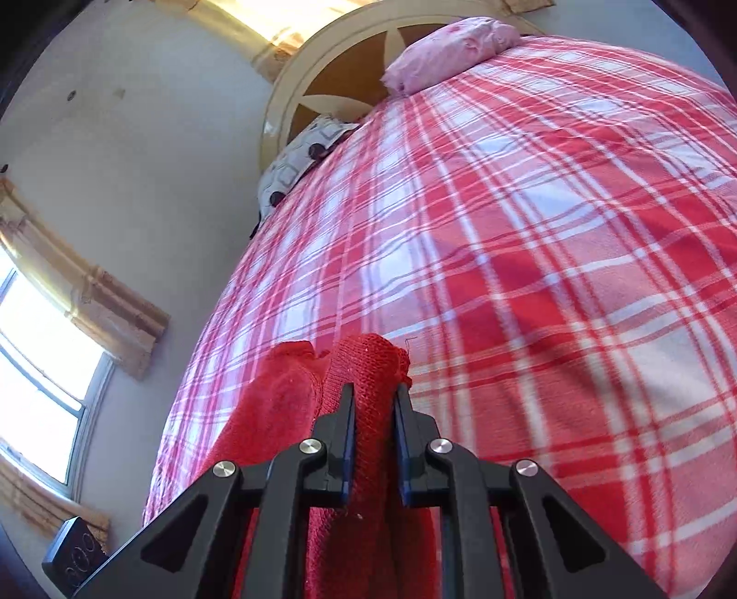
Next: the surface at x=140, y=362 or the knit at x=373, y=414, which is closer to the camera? knit at x=373, y=414
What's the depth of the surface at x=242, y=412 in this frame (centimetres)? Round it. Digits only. 17
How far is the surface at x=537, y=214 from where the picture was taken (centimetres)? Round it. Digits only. 19
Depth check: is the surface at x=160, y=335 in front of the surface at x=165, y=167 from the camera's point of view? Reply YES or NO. YES
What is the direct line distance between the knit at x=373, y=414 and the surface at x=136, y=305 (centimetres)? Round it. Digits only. 171
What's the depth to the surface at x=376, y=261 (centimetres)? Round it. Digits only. 31
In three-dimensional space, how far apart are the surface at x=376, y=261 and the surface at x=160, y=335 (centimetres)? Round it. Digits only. 151
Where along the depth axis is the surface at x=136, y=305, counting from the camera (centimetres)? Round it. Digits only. 118
